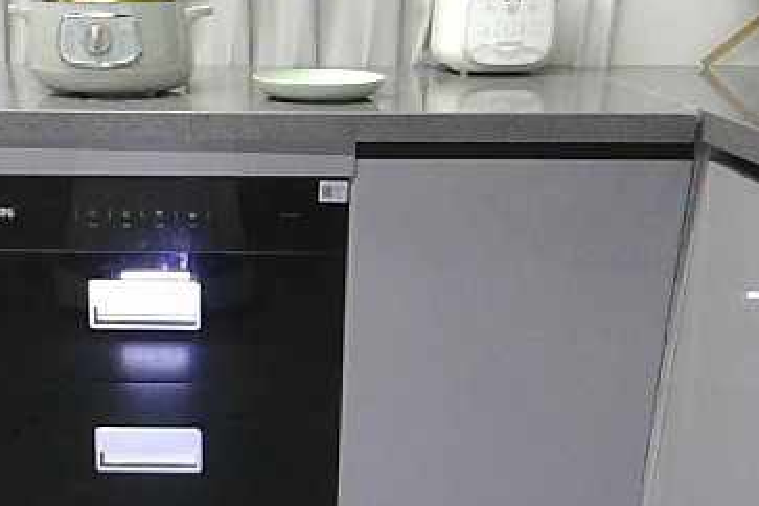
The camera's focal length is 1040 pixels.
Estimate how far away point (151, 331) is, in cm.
154.1
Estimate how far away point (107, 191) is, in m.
1.46
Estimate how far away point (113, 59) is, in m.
1.47
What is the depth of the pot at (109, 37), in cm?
141.3
